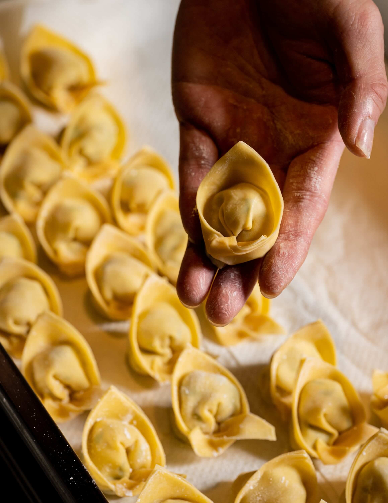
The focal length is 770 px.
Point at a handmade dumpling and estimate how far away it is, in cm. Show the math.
Pixel: (239, 206)
Edge pixels: (234, 264), (243, 142)
Apparent size = sqrt((243 - 234)^2 + (264 - 142)^2) = 122 px
Actual size ≈ 4.4 cm
Distance from the camera = focal length * actual size / apparent size = 770 * 4.4 / 122 = 27.8 cm
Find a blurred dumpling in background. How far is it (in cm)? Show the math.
Pixel: (71, 223)
Edge pixels: (62, 271), (79, 180)
Apparent size = sqrt((79 - 62)^2 + (271 - 180)^2) = 93 px
Actual size ≈ 4.5 cm
Distance from the camera = focal length * actual size / apparent size = 770 * 4.5 / 93 = 37.3 cm
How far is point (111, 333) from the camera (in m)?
0.35
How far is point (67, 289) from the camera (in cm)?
37.2
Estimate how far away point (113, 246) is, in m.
0.37
